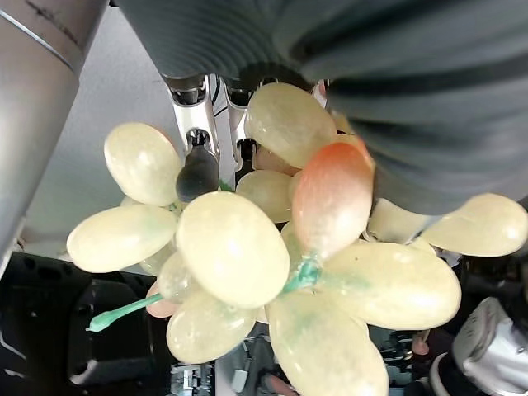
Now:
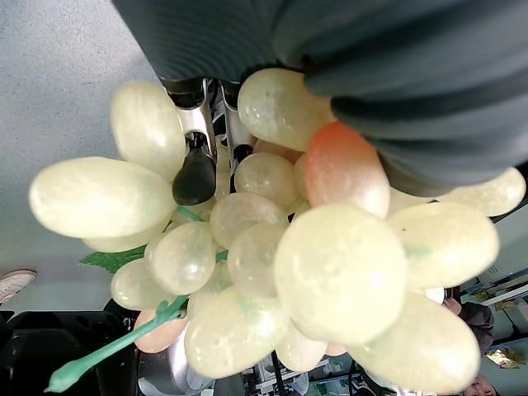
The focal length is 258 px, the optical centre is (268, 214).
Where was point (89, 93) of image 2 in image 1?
[158, 90]
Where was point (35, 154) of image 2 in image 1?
hidden
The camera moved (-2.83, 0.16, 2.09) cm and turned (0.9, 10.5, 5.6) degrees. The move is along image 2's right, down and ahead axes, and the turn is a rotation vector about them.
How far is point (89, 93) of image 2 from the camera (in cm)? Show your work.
In image 1: (158, 90)
Lens distortion: small
Corrected for the turn = (158, 90) rotated by (-0.9, -10.5, -5.6) degrees = (85, 97)
Shift in x = 85 - 89 = -4 px, too small to triangulate
Depth by eye: about 70.0 cm
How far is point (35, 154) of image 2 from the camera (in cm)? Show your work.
In image 1: hidden, so can't triangulate
Depth by eye: about 78.3 cm
